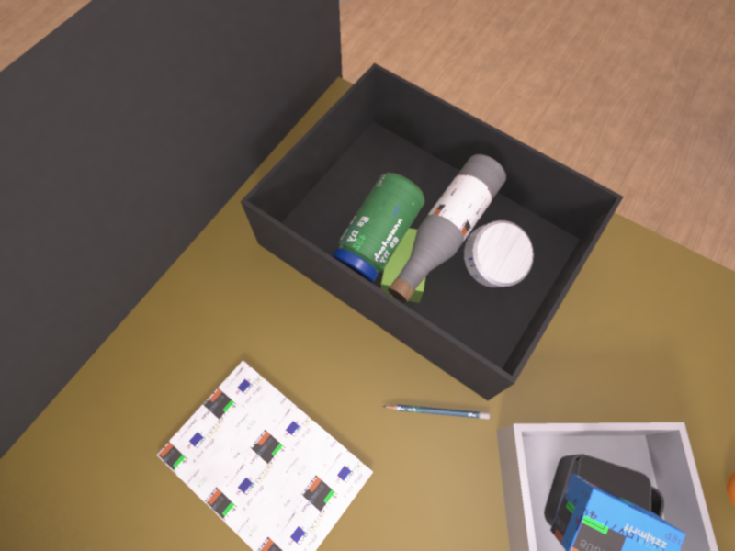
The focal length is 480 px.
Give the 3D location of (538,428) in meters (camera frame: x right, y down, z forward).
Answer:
(0.198, 0.176, 0.552)

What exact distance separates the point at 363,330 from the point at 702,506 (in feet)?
1.435

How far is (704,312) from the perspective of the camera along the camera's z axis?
69.2cm

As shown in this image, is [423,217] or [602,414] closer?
[602,414]

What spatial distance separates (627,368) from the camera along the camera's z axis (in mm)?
658

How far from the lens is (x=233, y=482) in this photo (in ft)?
1.915

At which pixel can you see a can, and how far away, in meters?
[499, 254], 0.610 meters

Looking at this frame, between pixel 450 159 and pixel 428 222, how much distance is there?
19.2 cm

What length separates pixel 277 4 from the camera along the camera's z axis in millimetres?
616

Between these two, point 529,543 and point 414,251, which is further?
point 414,251

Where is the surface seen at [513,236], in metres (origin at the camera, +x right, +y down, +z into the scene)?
(0.188, -0.050, 0.616)

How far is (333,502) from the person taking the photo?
57.6cm

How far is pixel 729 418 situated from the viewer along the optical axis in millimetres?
633

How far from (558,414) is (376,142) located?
0.500m

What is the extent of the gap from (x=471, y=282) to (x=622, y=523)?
1.128ft

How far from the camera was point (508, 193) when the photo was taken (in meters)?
0.751

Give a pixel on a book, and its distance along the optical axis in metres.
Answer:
(265, 466), 0.592 metres

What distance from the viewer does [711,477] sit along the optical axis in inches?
23.75

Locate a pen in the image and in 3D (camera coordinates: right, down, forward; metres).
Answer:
[439,411], at (0.094, 0.178, 0.623)

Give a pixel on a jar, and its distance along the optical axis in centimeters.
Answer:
(379, 225), 61.7 centimeters

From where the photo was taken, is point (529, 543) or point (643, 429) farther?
point (643, 429)
